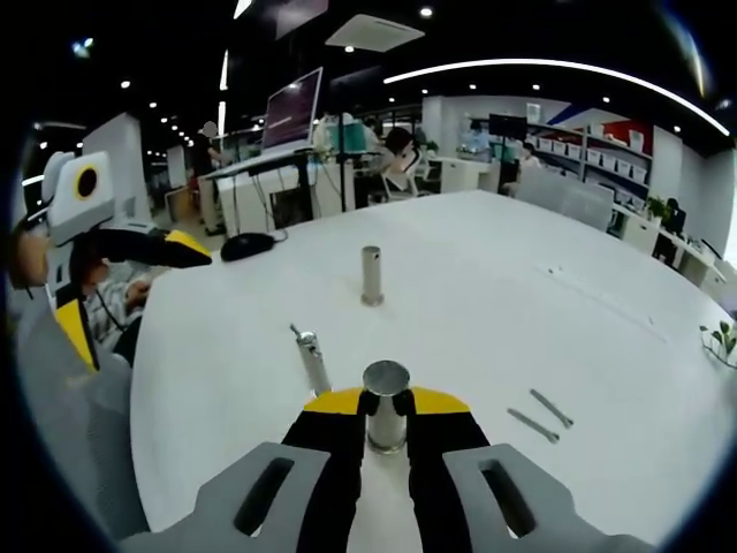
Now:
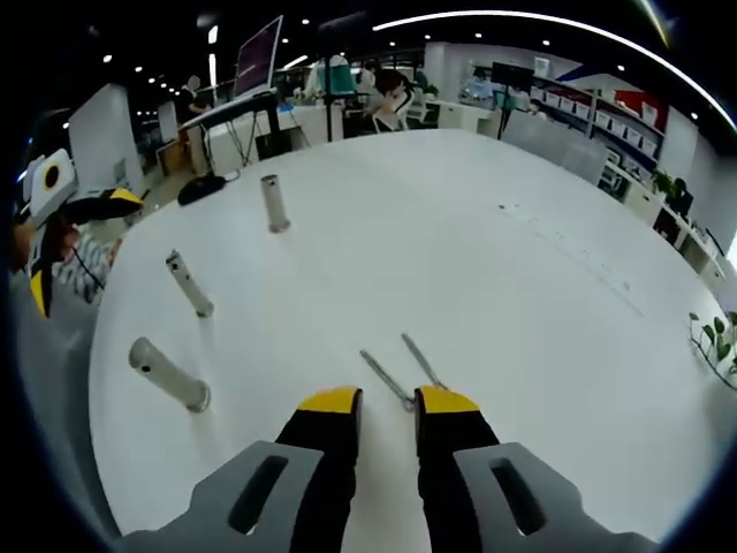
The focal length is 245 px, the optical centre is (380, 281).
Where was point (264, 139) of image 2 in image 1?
[275, 195]
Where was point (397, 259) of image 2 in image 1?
[497, 329]
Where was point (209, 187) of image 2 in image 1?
[256, 245]
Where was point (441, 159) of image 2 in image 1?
[481, 226]
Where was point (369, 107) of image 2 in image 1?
[378, 166]
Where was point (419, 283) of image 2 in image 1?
[522, 348]
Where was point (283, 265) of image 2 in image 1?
[397, 341]
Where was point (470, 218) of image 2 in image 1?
[532, 285]
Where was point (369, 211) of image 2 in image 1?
[451, 284]
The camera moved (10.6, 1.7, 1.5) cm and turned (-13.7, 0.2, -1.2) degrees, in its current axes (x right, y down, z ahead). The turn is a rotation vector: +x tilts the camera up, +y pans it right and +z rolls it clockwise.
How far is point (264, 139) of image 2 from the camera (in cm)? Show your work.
Same point in image 1: (275, 195)
Lens distortion: too large to triangulate
Depth by eye ≈ 165.9 cm
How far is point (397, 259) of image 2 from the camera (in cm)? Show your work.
Same point in image 1: (497, 329)
Lens distortion: too large to triangulate
Depth by eye ≈ 22.6 cm
